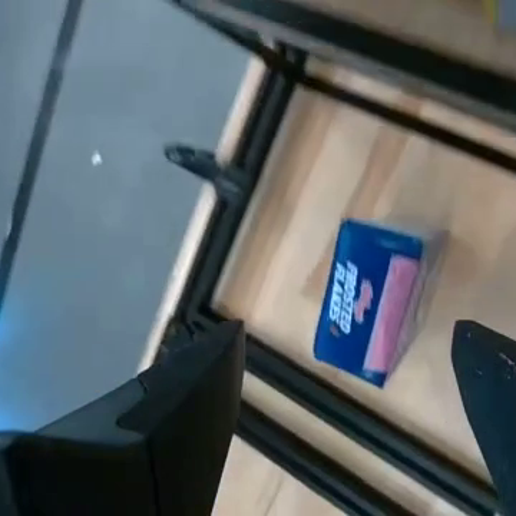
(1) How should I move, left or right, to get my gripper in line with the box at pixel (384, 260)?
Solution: right
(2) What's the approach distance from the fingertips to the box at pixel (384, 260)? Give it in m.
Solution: 0.097
